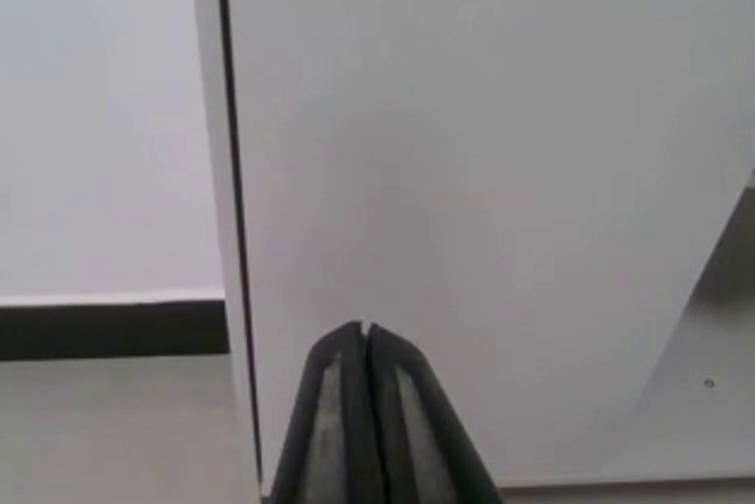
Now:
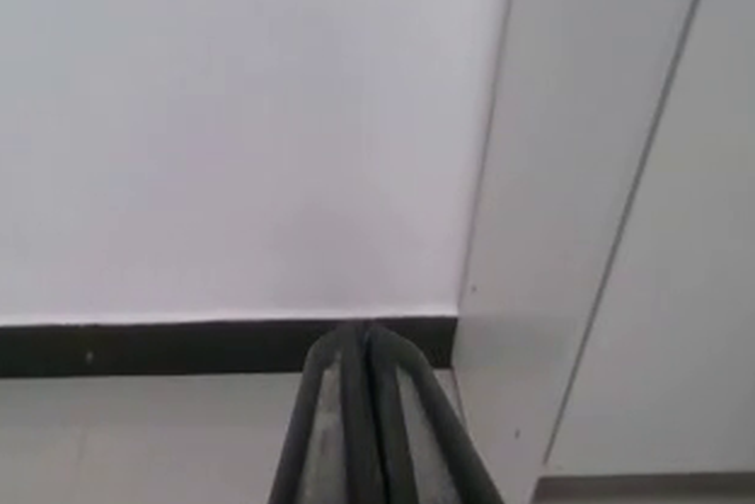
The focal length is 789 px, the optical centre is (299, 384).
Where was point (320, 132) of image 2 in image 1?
[35, 100]
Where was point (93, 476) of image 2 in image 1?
out of view
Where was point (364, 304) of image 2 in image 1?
[136, 286]
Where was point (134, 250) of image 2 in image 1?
out of view
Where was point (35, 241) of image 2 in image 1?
out of view
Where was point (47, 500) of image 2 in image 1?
out of view
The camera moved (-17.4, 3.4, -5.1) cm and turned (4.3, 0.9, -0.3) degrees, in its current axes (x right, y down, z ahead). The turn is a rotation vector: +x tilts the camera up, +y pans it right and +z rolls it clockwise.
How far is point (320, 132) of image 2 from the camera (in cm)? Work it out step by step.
In image 1: (35, 100)
Lens distortion: small
Corrected for the turn = (35, 100) rotated by (-4.3, -0.9, 0.3) degrees = (29, 163)
Parallax in x = 29 - 320 = -291 px
Pixels from centre = 29 - 299 = -270 px
Depth = (focal length × move right - pixels from centre × move ahead) / parallax = (789 × (-17.4) - (-270) × (-5.1)) / (-291) = (-13728.6 - 1377) / (-291) = -15105.6 / (-291) = 51.9 cm
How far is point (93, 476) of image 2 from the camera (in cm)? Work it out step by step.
In image 1: out of view, so can't triangulate
Depth by eye ≈ 58.1 cm
